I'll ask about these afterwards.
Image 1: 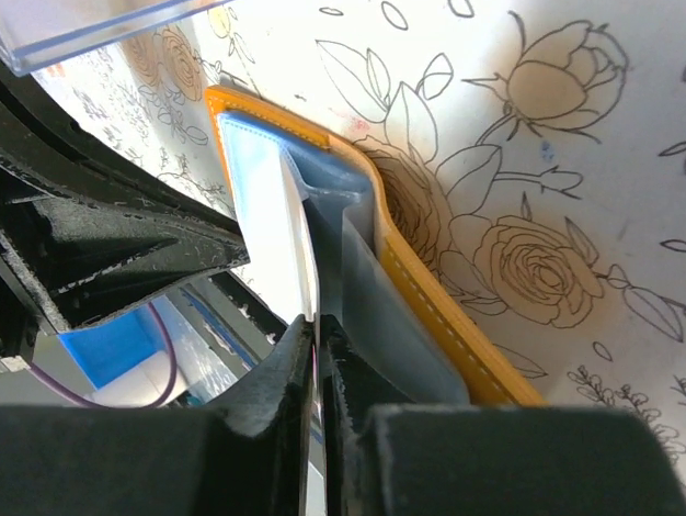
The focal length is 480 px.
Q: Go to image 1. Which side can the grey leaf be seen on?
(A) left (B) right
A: B
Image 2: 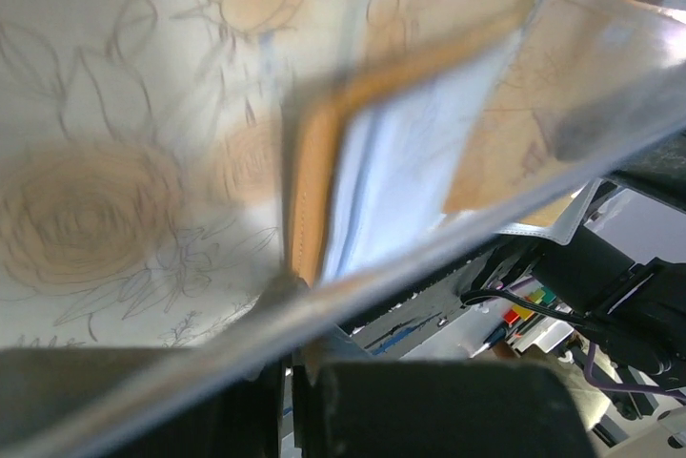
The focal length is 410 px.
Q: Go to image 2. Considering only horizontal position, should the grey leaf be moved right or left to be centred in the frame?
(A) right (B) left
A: A
